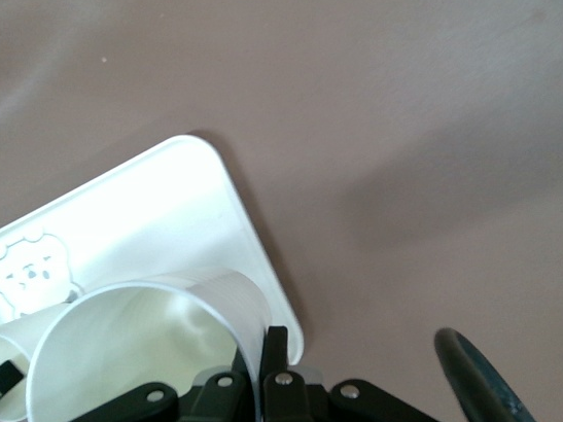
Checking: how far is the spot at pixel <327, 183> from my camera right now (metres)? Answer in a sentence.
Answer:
The spot at pixel <327, 183> has a depth from the camera of 0.318 meters.
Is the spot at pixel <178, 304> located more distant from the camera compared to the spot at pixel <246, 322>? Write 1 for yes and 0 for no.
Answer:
1
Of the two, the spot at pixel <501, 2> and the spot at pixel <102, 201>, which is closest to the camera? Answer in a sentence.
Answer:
Looking at the spot at pixel <501, 2> and the spot at pixel <102, 201>, the camera sits closer to the spot at pixel <501, 2>.
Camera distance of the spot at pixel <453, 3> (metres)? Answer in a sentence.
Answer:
The spot at pixel <453, 3> appears at a camera distance of 0.273 meters.
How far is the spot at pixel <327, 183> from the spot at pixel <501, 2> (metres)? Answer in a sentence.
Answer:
The spot at pixel <501, 2> lies at a distance from the spot at pixel <327, 183> of about 0.176 meters.
